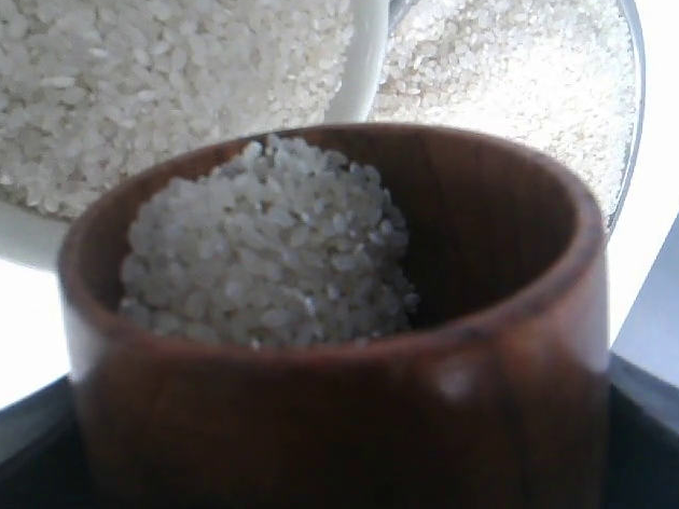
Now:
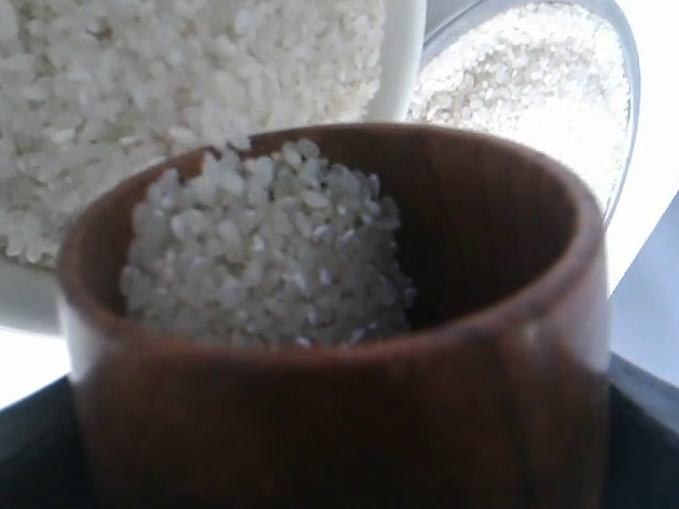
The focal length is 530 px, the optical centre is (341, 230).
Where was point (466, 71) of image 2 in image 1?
[447, 20]
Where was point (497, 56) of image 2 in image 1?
[477, 3]
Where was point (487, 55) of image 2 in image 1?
[467, 3]
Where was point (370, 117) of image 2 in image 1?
[349, 62]
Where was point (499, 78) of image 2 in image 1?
[482, 23]
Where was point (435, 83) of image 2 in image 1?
[417, 33]
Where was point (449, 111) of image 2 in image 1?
[436, 59]
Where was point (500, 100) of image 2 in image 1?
[486, 44]
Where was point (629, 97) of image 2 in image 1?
[631, 37]
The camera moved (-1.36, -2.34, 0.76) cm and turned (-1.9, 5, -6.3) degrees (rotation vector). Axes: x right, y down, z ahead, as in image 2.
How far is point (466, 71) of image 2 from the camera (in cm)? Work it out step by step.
Same point in image 1: (447, 20)
Lens distortion: small
Without the rotation = (447, 20) rotated by (1.9, -5, 6.3) degrees = (424, 13)
Shift in y = 13 - 71 = -58 px
Pixels from centre = 13 - 230 = -217 px
Depth = (focal length × move down - pixels from centre × move ahead) / shift = (530 × (-2.34) - (-217) × 0.76) / (-58) = (-1240.2 - (-164.92)) / (-58) = -1075.28 / (-58) = 18.5 cm
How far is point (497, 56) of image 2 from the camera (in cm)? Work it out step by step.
Same point in image 1: (477, 3)
Lens distortion: small
Without the rotation = (477, 3) rotated by (1.9, -5, 6.3) degrees = (455, 1)
Shift in y = 1 - 56 = -55 px
Pixels from centre = 1 - 230 = -229 px
Depth = (focal length × move down - pixels from centre × move ahead) / shift = (530 × (-2.34) - (-229) × 0.76) / (-55) = (-1240.2 - (-174.04)) / (-55) = -1066.16 / (-55) = 19.4 cm
